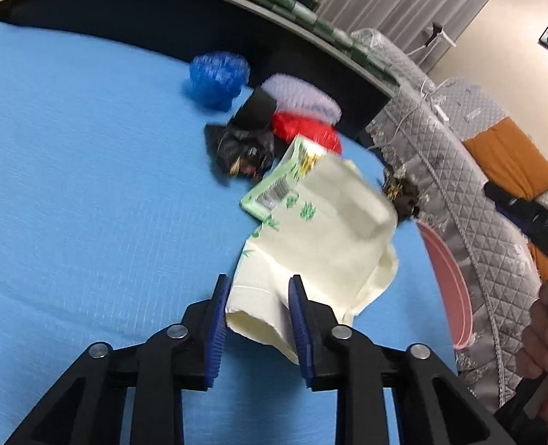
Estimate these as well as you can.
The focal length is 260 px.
Looking at the surface at (324, 8) and the surface at (319, 308), the camera sits closer to the surface at (319, 308).
Looking at the surface at (207, 284) and the surface at (172, 30), the camera sits closer to the surface at (207, 284).
Looking at the surface at (165, 142) and the surface at (324, 181), the camera sits closer to the surface at (324, 181).
The camera is separated from the surface at (188, 43) by 25 cm.
The straight-line distance between the surface at (324, 181) and the surface at (324, 8) is 215 cm.
